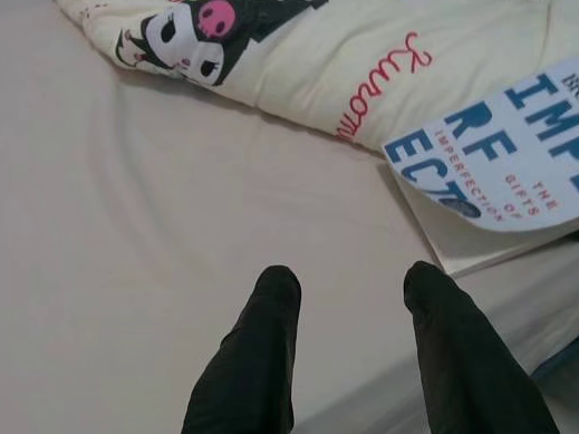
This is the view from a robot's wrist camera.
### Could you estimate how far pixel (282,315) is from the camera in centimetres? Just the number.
8.2

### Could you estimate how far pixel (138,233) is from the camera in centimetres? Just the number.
42.8

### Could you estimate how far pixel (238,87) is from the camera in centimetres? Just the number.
51.0

